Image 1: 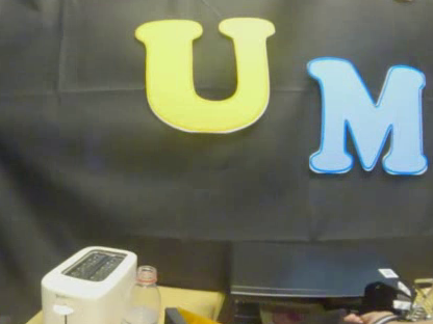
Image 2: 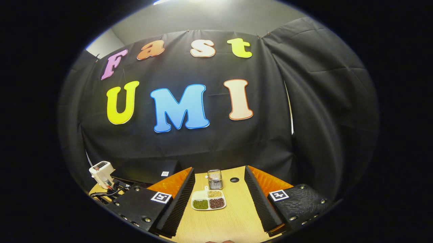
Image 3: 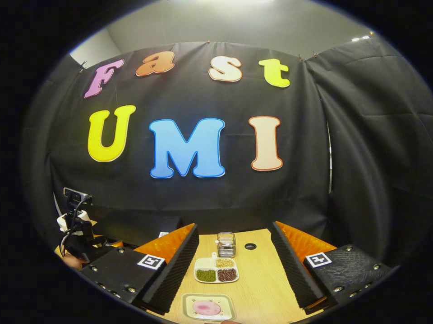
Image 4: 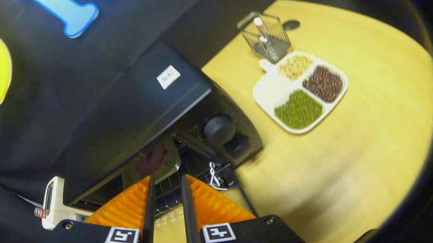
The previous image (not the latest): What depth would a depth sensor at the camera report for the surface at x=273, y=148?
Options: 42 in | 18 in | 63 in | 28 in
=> 28 in
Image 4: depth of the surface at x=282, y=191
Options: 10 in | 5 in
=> 10 in
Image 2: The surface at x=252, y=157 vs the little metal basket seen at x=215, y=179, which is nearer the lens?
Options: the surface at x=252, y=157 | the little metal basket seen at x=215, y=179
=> the little metal basket seen at x=215, y=179
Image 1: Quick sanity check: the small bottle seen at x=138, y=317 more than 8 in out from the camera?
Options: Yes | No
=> Yes
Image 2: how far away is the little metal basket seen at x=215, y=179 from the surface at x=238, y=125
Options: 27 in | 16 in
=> 16 in
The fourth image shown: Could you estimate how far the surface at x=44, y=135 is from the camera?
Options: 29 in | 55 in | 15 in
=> 15 in
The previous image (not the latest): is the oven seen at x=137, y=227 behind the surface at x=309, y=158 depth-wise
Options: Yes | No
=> No
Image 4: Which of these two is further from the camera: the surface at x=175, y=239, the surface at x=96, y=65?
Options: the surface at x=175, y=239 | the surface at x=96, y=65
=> the surface at x=96, y=65
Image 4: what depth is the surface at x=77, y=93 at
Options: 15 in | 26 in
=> 15 in
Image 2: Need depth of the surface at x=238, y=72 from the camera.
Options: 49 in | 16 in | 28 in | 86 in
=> 28 in
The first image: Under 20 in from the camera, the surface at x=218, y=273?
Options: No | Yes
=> No
